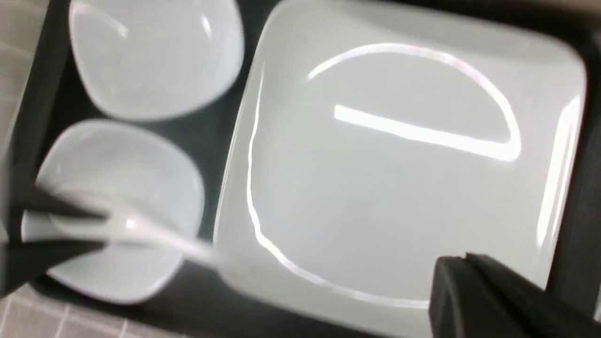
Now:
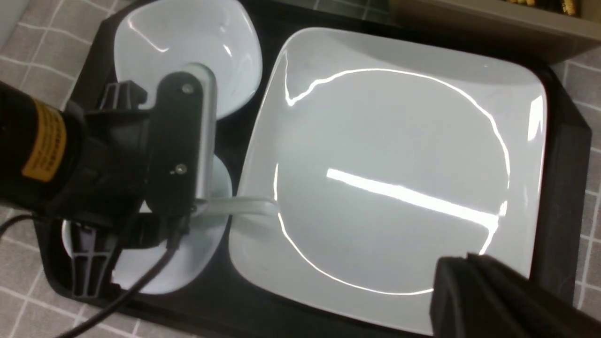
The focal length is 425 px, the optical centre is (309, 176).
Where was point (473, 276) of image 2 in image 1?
on the gripper
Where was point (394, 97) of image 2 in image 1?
[399, 83]
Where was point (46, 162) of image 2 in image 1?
moved
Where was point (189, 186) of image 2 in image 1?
moved
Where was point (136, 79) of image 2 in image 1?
[100, 64]
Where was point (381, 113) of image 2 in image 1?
[382, 102]
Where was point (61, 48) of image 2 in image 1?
[15, 25]
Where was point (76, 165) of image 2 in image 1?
moved
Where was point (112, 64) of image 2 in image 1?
[70, 48]
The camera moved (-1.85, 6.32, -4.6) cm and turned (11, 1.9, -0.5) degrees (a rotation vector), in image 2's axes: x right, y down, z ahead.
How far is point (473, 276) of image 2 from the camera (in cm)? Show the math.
Same point in image 1: it moves with the camera, so can't triangulate
Estimated depth ~ 9.6 cm
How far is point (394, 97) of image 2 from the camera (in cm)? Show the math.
Same point in image 1: (399, 83)
Lens distortion: small
With the camera's turn undone = (399, 83) rotated by (-11, -1.9, 0.5) degrees = (383, 167)
Shift in y = 167 - 97 = 70 px
Pixels from centre = 167 - 176 = -9 px
Depth = (focal length * move down - pixels from centre * move ahead) / shift = (425 * 6.32 - (-9) * (-4.6)) / 70 = (2686 - 41.4) / 70 = 2644.6 / 70 = 37.8 cm
